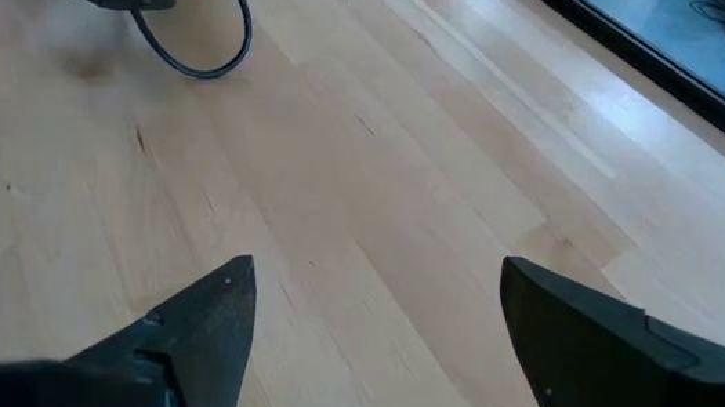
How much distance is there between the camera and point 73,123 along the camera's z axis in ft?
1.069

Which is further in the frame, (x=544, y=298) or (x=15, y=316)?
(x=15, y=316)

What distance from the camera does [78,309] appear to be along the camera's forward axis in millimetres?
244

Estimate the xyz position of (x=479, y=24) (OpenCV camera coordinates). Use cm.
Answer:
(12.7, -19.6, 49.7)

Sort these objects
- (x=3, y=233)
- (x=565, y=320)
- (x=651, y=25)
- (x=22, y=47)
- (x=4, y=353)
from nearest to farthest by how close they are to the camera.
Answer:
(x=565, y=320), (x=4, y=353), (x=3, y=233), (x=22, y=47), (x=651, y=25)

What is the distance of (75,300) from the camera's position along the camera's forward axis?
0.247 meters

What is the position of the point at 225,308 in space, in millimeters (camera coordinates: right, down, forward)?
(-24, 19, 78)

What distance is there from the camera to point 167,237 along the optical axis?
0.280 meters

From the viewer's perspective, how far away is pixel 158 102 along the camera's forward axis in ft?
1.154

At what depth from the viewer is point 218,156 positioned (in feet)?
1.074

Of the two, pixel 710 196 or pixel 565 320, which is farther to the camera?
pixel 710 196

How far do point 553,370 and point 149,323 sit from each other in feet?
0.246

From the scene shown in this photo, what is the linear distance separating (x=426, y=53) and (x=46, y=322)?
0.383 meters

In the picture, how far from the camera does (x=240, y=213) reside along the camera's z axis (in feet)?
0.986

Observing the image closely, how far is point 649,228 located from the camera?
0.349 metres

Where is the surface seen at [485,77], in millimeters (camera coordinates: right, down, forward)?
(117, -121, 437)

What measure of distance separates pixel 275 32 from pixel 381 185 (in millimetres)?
207

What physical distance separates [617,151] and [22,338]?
45.5 centimetres

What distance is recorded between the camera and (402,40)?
455 millimetres

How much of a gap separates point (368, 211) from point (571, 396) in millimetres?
238

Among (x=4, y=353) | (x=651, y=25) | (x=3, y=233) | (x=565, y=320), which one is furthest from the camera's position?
(x=651, y=25)

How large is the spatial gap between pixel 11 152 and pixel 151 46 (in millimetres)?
141

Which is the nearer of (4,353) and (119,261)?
(4,353)
